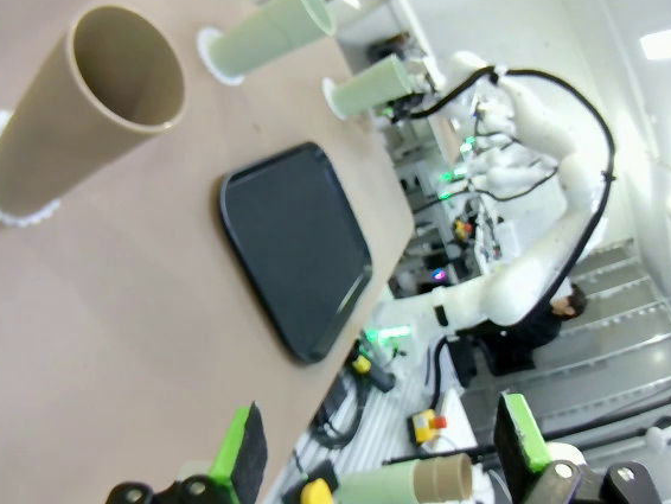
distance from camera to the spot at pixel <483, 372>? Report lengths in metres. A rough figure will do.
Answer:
3.25 m
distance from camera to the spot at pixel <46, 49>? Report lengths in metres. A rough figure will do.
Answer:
0.31 m
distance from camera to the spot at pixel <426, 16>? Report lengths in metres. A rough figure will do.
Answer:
4.49 m
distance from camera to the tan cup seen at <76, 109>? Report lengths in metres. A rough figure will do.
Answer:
0.18 m
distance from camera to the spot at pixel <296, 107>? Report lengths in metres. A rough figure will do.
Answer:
0.74 m
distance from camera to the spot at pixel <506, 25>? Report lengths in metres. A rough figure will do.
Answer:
4.24 m
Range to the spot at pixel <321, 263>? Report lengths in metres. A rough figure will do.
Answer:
0.65 m
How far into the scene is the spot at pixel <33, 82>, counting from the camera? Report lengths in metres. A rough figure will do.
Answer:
0.19 m
